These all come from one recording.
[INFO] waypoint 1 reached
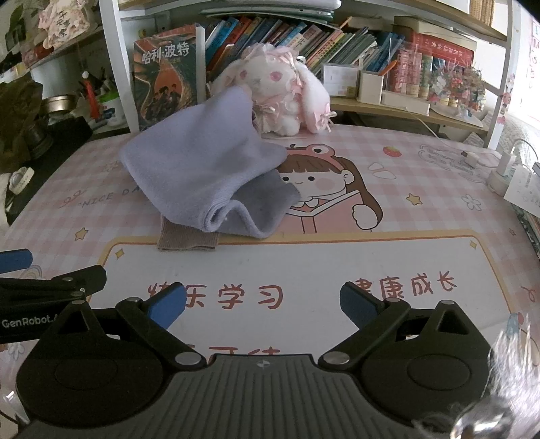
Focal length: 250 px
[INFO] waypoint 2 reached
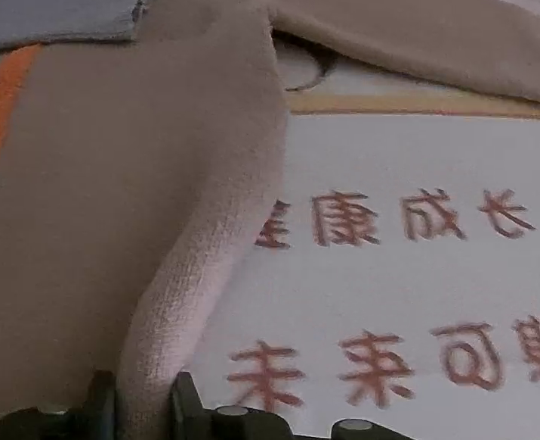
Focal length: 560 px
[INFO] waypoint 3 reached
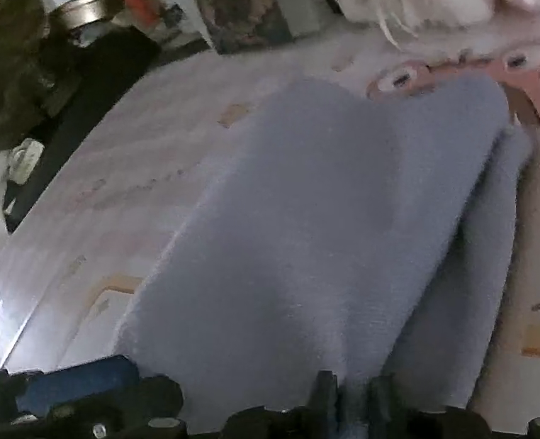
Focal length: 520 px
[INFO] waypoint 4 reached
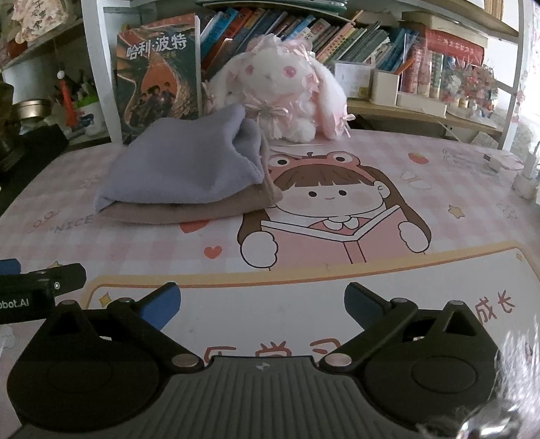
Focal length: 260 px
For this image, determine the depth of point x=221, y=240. 0.243m.
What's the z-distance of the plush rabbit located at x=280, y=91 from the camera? 0.350m.
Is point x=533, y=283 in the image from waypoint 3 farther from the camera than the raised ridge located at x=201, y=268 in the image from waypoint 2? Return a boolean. True
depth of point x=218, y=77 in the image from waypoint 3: 0.576m.
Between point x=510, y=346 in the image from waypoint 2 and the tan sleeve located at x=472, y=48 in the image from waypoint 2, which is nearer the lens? Point x=510, y=346 in the image from waypoint 2.
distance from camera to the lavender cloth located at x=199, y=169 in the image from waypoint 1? 0.270m.
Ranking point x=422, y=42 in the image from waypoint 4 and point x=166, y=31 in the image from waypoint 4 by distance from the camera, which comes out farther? Point x=422, y=42 in the image from waypoint 4.
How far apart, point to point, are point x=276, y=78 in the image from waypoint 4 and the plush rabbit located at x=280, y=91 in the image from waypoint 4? 0.022m.
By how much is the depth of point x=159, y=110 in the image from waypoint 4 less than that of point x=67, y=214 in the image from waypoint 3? 0.182m.
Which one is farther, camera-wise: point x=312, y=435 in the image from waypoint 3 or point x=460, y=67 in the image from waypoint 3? Point x=460, y=67 in the image from waypoint 3.
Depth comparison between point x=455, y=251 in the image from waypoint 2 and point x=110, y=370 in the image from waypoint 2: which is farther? Point x=455, y=251 in the image from waypoint 2.
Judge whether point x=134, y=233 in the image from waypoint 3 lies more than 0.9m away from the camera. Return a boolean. False
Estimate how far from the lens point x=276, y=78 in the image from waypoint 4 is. 0.339m.
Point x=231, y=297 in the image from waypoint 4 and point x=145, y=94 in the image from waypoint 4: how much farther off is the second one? 0.186m.
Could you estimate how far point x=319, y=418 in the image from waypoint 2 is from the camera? 0.165m.
